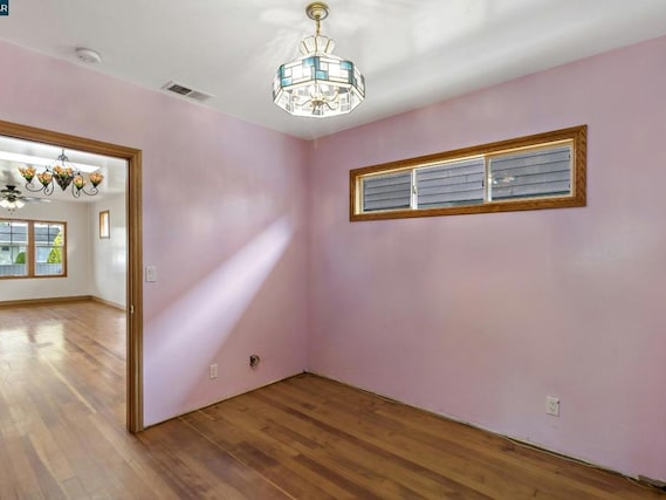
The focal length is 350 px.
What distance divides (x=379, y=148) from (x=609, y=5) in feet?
6.14

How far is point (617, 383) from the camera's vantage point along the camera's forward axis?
7.53ft

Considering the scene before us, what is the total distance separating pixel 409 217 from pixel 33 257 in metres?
9.66

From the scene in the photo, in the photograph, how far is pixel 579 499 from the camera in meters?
2.04

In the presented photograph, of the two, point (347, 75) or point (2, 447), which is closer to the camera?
point (347, 75)

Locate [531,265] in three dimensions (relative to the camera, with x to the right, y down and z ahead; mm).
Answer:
(1454, 111, 2591)

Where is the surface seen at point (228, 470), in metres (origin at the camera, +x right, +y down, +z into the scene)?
(-0.69, 1.44, 2.24)

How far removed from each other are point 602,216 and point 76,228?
35.6 feet

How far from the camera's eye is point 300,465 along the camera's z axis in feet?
7.57

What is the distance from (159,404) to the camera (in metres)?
2.80

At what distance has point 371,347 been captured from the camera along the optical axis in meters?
3.50

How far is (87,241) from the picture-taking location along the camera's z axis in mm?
9163

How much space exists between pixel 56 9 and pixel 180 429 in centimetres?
289

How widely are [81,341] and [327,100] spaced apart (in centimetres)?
549

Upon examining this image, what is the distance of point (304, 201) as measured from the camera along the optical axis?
4.06m

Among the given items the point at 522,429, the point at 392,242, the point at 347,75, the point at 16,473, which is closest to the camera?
the point at 347,75

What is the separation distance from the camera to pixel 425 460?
238 centimetres

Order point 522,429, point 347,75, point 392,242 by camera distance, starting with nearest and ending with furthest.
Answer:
1. point 347,75
2. point 522,429
3. point 392,242

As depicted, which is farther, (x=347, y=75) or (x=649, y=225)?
(x=649, y=225)

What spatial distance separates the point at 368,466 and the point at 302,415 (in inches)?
34.3

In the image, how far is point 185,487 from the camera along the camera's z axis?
206 centimetres

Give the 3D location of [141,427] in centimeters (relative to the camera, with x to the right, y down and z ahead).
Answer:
(-152, 140, 267)

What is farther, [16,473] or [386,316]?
[386,316]
